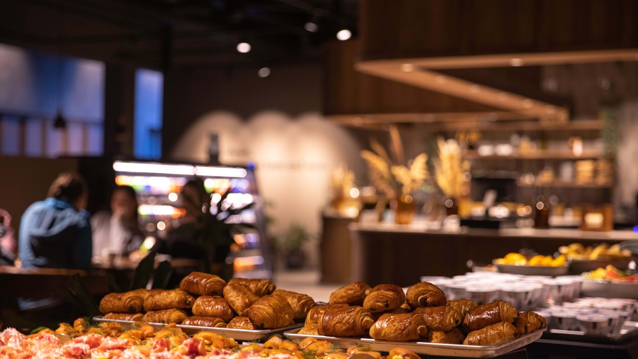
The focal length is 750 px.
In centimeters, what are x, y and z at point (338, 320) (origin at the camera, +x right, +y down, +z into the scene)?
(5, 38, 203)

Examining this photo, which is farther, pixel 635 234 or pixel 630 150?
pixel 630 150

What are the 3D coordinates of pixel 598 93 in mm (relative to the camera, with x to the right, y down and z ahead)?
(4336, -1334, 11672)

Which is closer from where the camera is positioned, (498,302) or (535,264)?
(498,302)

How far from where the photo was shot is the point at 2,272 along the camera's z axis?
5.16 m

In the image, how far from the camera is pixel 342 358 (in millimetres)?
1781

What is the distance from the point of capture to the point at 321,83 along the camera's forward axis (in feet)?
45.0

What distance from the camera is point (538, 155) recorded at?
11.7 meters

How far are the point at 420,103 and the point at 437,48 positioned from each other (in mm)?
3715

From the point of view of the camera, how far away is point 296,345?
198 centimetres

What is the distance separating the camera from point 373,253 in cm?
727

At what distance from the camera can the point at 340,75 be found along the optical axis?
9.11m

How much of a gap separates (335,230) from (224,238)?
670 cm

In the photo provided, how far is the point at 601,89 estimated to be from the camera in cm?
1167

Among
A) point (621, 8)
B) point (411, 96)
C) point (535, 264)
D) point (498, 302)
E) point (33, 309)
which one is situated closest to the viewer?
point (498, 302)

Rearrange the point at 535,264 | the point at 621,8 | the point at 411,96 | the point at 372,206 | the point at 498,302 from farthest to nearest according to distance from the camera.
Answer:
the point at 372,206
the point at 411,96
the point at 621,8
the point at 535,264
the point at 498,302

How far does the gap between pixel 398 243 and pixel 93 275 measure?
2980 millimetres

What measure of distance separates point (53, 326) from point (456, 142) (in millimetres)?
10326

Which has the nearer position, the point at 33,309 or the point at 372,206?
the point at 33,309

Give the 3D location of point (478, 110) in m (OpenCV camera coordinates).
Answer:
(1.86, -0.80, 8.73)

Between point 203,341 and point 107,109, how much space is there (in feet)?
37.5

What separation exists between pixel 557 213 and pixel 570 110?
1763mm

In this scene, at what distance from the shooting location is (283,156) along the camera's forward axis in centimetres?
1398
